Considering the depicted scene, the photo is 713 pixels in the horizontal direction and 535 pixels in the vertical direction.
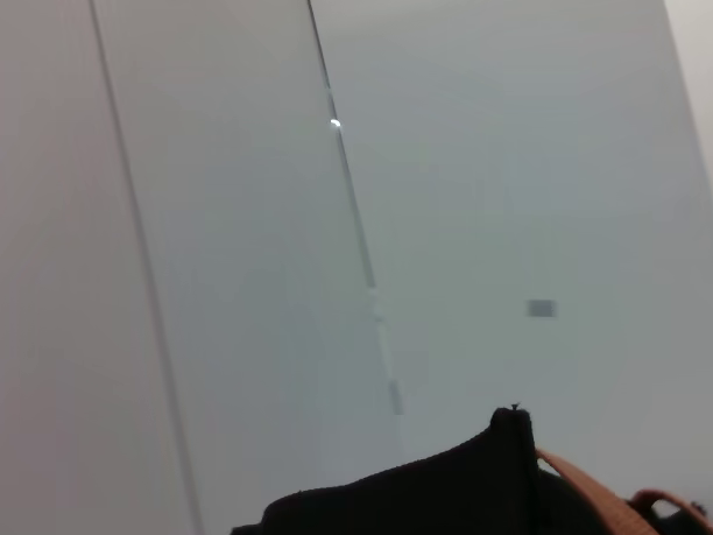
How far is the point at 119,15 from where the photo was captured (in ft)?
1.878

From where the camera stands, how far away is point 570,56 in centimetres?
81.9

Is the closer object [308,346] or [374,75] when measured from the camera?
[308,346]

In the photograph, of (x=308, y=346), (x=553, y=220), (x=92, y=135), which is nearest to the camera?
(x=92, y=135)

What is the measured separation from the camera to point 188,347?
22.29 inches

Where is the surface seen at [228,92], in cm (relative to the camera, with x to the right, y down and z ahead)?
(-12.4, -17.1, 69.3)

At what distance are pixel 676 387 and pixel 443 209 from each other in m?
0.331

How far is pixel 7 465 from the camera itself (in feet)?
1.329

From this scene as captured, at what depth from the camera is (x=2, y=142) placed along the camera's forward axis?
447mm

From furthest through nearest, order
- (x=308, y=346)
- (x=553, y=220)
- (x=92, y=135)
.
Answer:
(x=553, y=220), (x=308, y=346), (x=92, y=135)

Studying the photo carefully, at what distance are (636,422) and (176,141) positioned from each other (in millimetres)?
591

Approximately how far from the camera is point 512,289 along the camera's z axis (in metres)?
0.856

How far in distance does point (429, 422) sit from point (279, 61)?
18.66 inches

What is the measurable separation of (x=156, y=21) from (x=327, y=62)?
32.3 centimetres

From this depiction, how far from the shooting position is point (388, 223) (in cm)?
89.7

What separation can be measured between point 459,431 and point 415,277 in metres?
0.199

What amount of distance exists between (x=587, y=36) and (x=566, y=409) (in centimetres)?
43.0

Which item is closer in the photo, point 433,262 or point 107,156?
point 107,156

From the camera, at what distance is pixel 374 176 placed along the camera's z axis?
899 mm

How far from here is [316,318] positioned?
76.3 cm

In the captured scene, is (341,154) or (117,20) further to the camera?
(341,154)

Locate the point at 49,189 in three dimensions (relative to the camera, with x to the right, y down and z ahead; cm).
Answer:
(-20.4, -5.2, 47.2)

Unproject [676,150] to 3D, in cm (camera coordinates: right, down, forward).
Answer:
(35.1, -12.8, 79.2)
